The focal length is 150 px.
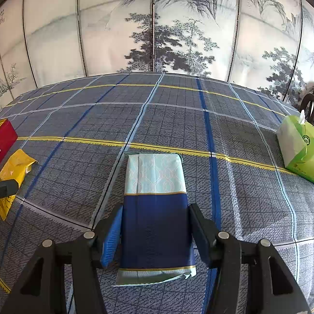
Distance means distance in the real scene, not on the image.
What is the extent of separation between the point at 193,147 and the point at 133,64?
84.7cm

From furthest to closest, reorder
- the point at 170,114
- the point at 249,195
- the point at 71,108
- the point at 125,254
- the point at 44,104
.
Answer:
the point at 44,104 → the point at 71,108 → the point at 170,114 → the point at 249,195 → the point at 125,254

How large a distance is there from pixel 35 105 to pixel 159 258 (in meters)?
0.491

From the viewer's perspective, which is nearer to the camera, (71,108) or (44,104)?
(71,108)

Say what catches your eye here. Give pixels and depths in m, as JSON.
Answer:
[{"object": "packet", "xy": [156, 212], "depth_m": 0.104}, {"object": "cloth", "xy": [230, 116], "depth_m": 0.240}]

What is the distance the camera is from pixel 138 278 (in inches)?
2.80

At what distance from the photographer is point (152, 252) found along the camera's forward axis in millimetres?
83

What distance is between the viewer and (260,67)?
0.669 m

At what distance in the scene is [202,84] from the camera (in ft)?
1.164

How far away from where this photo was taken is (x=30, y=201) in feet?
0.388

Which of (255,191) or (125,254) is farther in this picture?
(255,191)

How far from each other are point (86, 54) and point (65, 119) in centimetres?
85.9

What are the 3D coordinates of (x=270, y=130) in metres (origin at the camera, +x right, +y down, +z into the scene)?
(0.219, -0.057, 0.224)

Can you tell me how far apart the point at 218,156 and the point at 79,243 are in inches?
6.51

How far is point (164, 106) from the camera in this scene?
0.251 metres

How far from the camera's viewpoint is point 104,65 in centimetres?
80.5

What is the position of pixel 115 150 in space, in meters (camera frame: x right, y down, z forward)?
(-0.049, -0.008, 0.173)

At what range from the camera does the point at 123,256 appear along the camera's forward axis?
8.1 cm
